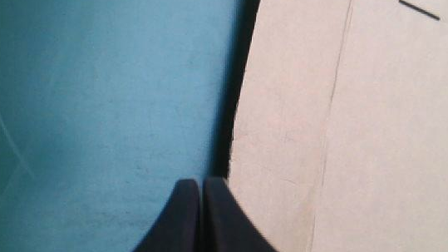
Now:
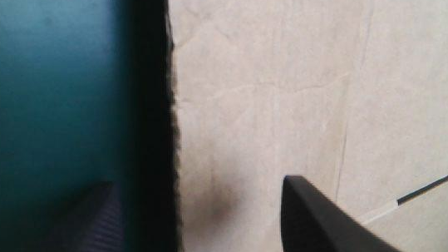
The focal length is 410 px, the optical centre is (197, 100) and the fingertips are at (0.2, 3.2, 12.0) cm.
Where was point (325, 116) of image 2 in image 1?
[298, 199]
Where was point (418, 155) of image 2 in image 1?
out of view
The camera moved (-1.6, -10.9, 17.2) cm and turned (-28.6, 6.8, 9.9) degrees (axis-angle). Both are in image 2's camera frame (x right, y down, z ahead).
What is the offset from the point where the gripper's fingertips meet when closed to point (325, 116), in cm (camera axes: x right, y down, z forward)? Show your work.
Match in image 1: (298, 199)
Lens distortion: small
Without the rotation = (298, 199) rotated by (28.6, -6.8, -9.9) degrees = (245, -24)
Disparity in y = -24 − 116 = -140 px
Pixels from centre = -24 − 100 = -124 px
Depth = (focal length × move down − pixels from centre × move ahead) / disparity = (410 × (-10.9) − (-124) × 17.2) / (-140) = (-4469 − (-2132.8)) / (-140) = -2336.2 / (-140) = 16.7 cm
Right of the camera = (x − centre x) × depth / focal length = (325 − 197) × 16.7 / 410 = 5.2 cm
Down from the camera = (y − centre y) × depth / focal length = (116 − 100) × 16.7 / 410 = 0.7 cm
From the fingertips = (right, down, depth) − fingertips = (5.2, 0.7, 16.7) − (0.2, 3.2, 12.0) = (5.0, -2.5, 4.7) cm
If I closed now, would that point be between the fingertips? no
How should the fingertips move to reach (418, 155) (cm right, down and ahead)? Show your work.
Match in image 1: out of view, so can't triangulate
Depth by eye ≈ 23.6 cm
Right of the camera = (x − centre x) × depth / focal length = (418 − 197) × 23.6 / 410 = 12.7 cm
Down from the camera = (y − centre y) × depth / focal length = (155 − 100) × 23.6 / 410 = 3.2 cm
From the fingertips = (right, down, depth) − fingertips = (12.7, 3.2, 23.6) − (0.2, 3.2, 12.0) = (12.5, 0.0, 11.6) cm
If I closed now, would that point be between the fingertips? no
